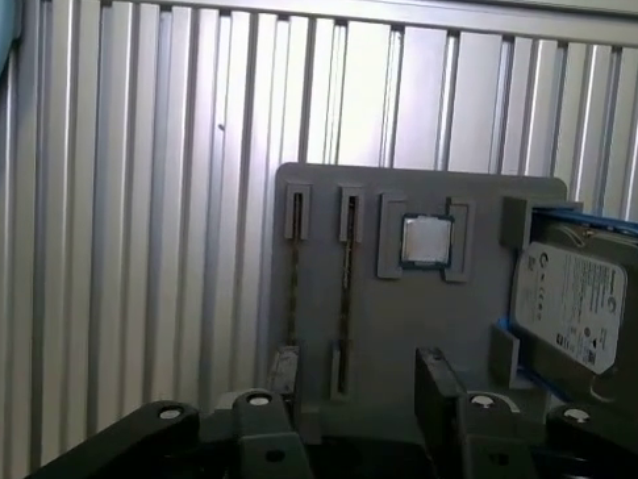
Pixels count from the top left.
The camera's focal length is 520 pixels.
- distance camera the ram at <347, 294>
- 36.5 centimeters
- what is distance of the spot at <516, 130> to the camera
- 36.5 centimeters
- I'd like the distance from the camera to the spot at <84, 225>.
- 36.1 centimeters
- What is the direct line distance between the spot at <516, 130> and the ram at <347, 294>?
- 16.6 centimeters
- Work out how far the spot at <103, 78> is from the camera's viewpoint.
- 35.0 centimeters
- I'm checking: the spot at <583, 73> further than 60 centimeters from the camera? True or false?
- false
